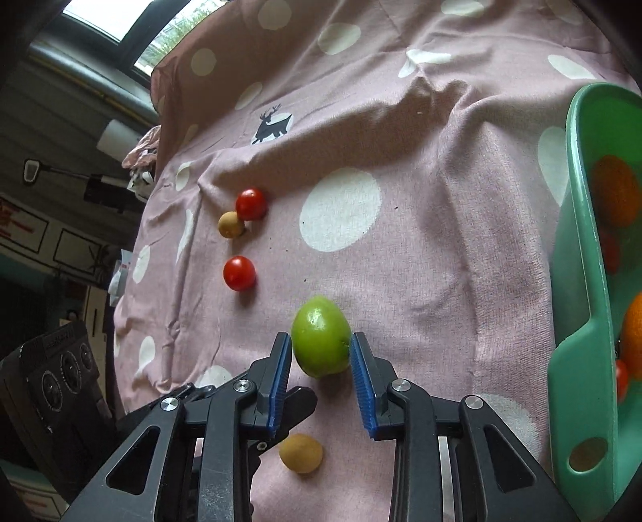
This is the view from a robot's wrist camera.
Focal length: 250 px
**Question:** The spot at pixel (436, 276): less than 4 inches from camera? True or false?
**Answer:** false

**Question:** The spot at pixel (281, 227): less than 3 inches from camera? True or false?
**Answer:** false

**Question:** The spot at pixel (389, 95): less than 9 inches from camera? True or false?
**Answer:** true

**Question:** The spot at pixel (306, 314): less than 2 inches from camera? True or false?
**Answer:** false

